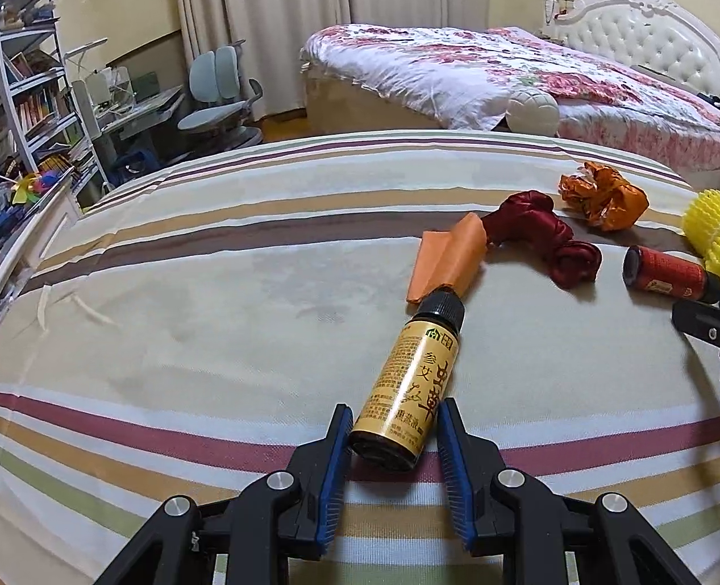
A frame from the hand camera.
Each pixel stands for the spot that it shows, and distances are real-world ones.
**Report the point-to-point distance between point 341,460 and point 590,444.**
Estimated: 9.2 cm.

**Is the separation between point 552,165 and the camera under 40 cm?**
yes

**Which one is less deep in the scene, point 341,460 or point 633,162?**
I'd say point 341,460.

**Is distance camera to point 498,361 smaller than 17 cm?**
yes

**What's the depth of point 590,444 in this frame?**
Its depth is about 10.0 cm.

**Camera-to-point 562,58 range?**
Roughly 111.3 cm from the viewpoint.

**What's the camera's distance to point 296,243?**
About 20.8 cm from the camera.

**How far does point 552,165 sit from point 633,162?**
approx 13.7 cm

